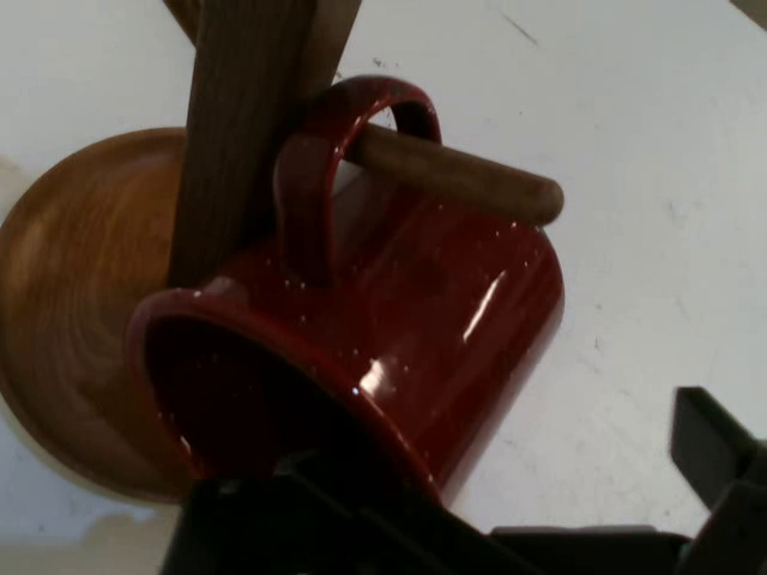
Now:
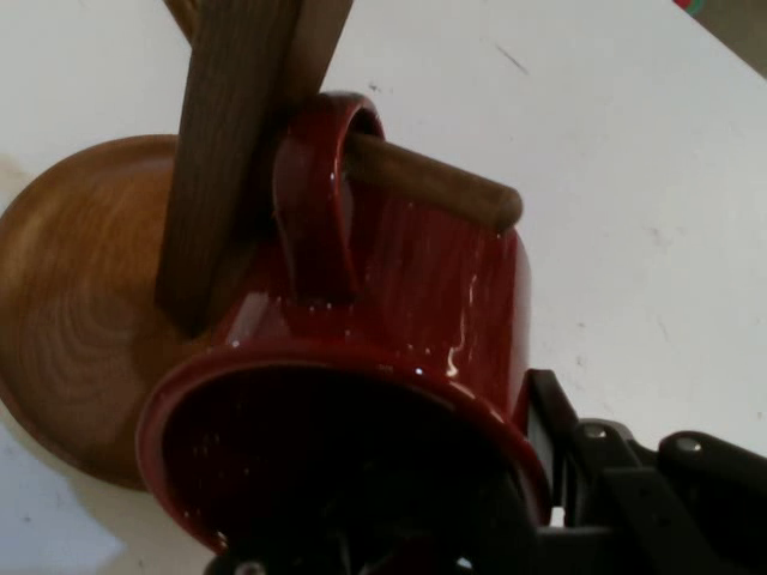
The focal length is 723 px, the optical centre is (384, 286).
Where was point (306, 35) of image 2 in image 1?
[320, 32]
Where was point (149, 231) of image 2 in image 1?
[154, 231]
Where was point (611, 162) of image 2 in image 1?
[623, 138]
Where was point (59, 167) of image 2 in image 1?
[58, 168]
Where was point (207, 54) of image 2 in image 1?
[214, 53]
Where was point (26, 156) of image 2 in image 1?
[24, 157]
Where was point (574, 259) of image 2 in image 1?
[589, 241]
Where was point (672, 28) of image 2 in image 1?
out of view
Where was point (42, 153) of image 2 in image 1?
[40, 154]
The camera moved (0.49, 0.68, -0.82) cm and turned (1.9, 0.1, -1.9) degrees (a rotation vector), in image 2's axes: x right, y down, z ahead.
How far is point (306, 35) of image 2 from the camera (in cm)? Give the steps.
In image 1: (320, 32)
Lens distortion: small
Without the rotation = (320, 32) rotated by (-1.9, -0.1, 1.9) degrees = (327, 57)
Parallax in y = 57 - 35 = 22 px
Pixels from centre = 57 - 286 = -229 px
Depth = (focal length * move down - pixels from centre * move ahead) / parallax = (723 * 0.68 - (-229) * (-0.82)) / 22 = (491.64 - 187.78) / 22 = 303.86 / 22 = 13.8 cm
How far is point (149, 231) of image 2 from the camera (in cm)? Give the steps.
In image 1: (154, 231)
Lens distortion: small
Without the rotation = (154, 231) rotated by (-1.9, -0.1, 1.9) degrees = (155, 247)
Parallax in y = 247 - 231 = 16 px
Pixels from centre = 247 - 286 = -39 px
Depth = (focal length * move down - pixels from centre * move ahead) / parallax = (723 * 0.68 - (-39) * (-0.82)) / 16 = (491.64 - 31.98) / 16 = 459.66 / 16 = 28.7 cm
